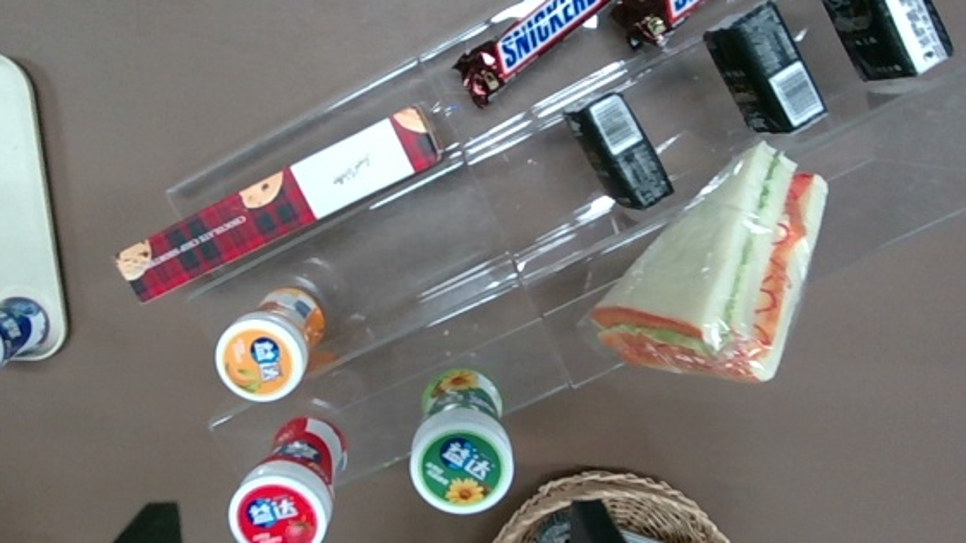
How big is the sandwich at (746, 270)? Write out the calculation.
Real size: about 14.2 cm
Opposite edges: (659, 369), (824, 184)
Apparent size = sqrt((824 - 659)^2 + (369 - 184)^2) = 248 px
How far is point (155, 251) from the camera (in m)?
0.458
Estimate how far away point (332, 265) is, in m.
0.566
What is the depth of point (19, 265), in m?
0.583
